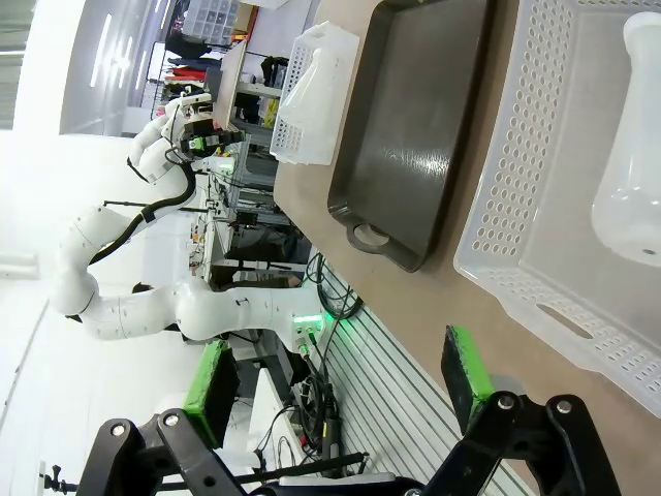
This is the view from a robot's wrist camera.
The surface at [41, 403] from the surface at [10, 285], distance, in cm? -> 182.5 centimetres
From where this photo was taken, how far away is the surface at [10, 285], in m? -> 3.112 metres
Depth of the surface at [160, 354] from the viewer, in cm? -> 337.8 centimetres
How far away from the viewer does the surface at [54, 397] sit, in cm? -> 230.0 centimetres
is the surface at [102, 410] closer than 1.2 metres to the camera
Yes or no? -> no
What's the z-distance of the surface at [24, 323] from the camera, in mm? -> 2765 millimetres
